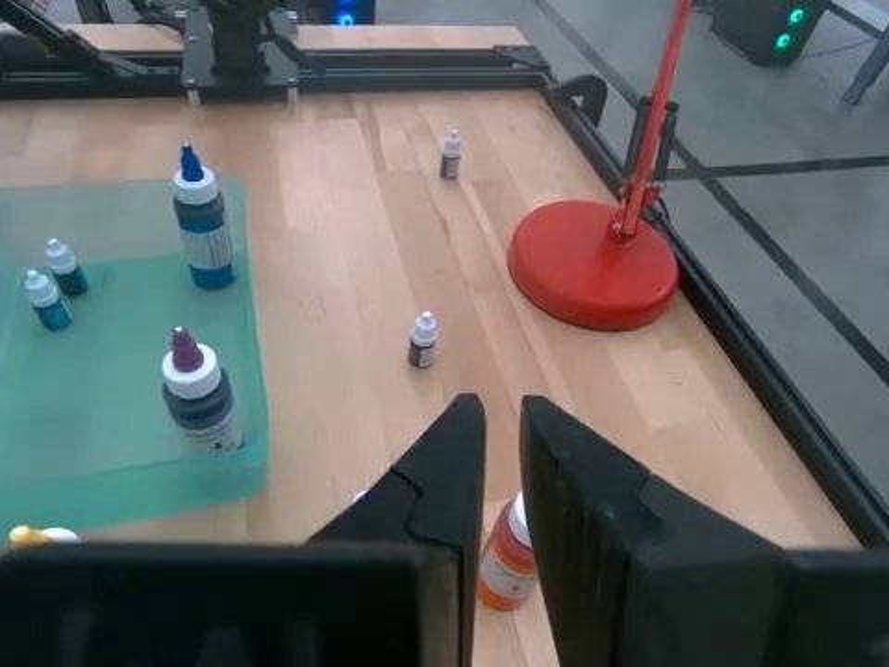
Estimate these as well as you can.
Prompt: Scanning the photo from the right edge inward, does the orange bottle @ 508,556 show up earlier than the larger blue bottle @ 199,204?
Response: Yes

Prompt: After turning the printed photo 360 degrees, which side of the orange bottle @ 508,556 is the larger blue bottle @ 199,204 on, left or right?
Response: Left

